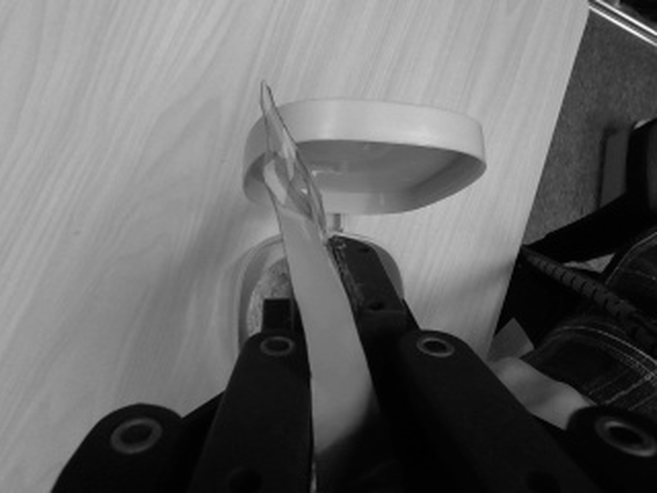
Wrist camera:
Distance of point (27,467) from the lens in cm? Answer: 23.9 centimetres.
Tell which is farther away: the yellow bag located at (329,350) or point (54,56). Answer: Point (54,56).
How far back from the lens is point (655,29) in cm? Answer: 119.0 centimetres.
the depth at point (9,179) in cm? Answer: 24.9 centimetres.
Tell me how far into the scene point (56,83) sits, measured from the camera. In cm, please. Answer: 26.0 centimetres.
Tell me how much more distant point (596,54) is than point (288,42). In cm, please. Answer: 84.4 centimetres.
